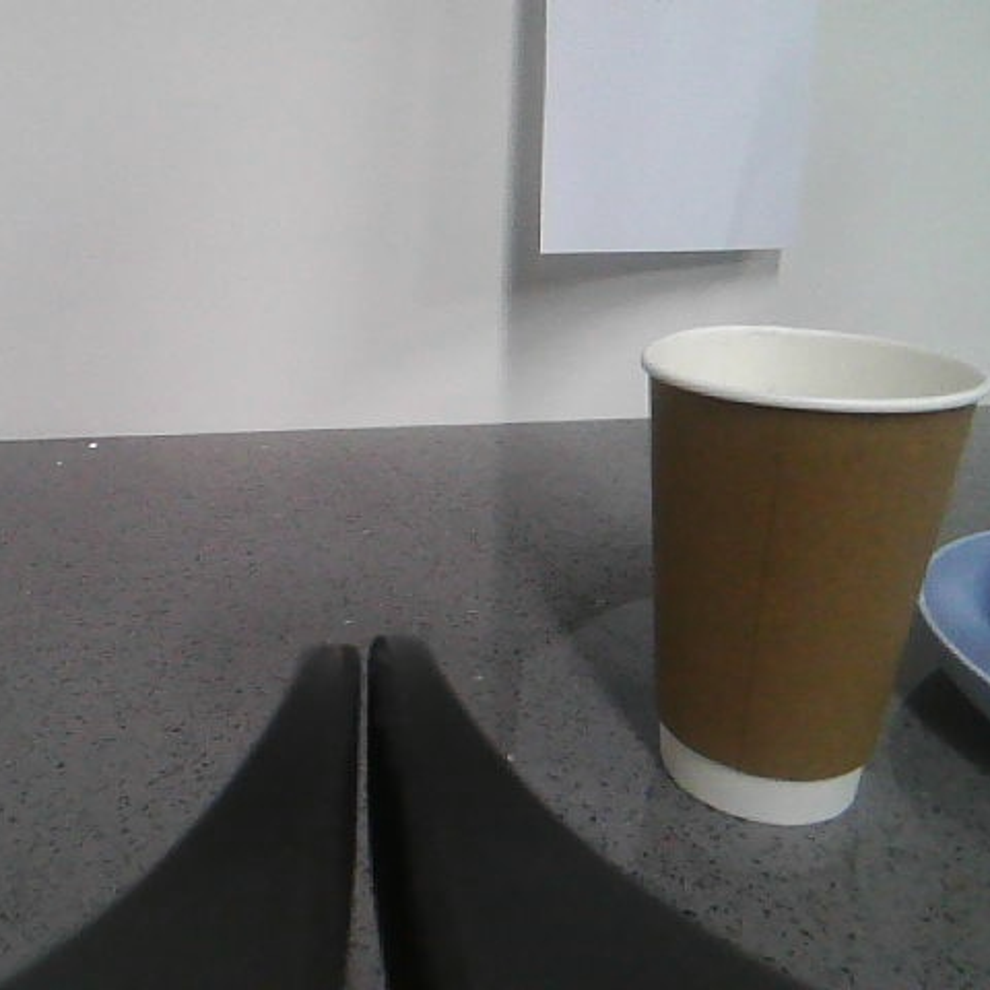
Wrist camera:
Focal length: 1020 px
Distance from camera: which is greater, the plate or the cup?
=> the plate
What's the real length of the cup, longest dimension?
=> about 149 millimeters
